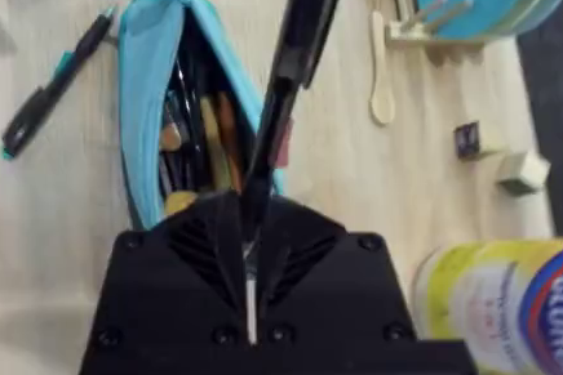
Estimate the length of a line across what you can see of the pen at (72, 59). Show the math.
Real span ≈ 13.7 cm
Opposite edges: (4, 154), (109, 8)
Span in the image = √((109 − 4)² + (154 − 8)²) = 180 px
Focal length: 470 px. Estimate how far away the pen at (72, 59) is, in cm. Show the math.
Distance from the camera = focal length × real span ÷ span in the image = 470 × 13.7 ÷ 180 = 35.8 cm
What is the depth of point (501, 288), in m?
0.334
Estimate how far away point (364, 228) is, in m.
0.417
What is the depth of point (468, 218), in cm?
45.6
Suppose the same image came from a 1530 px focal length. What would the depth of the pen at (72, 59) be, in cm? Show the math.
Distance from the camera = focal length × real span ÷ span in the image = 1530 × 13.7 ÷ 180 = 116.5 cm
